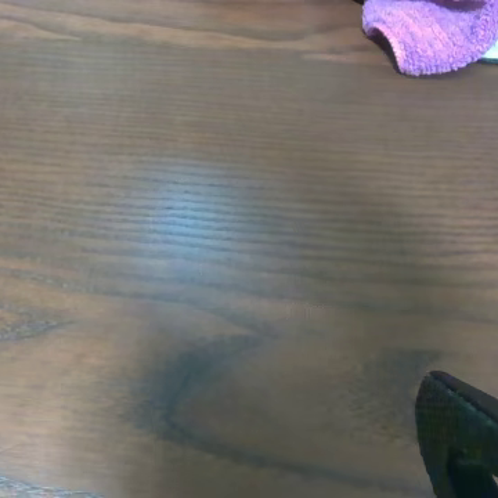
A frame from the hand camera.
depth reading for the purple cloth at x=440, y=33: 26 centimeters
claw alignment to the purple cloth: right: 14 centimeters and up: 8 centimeters
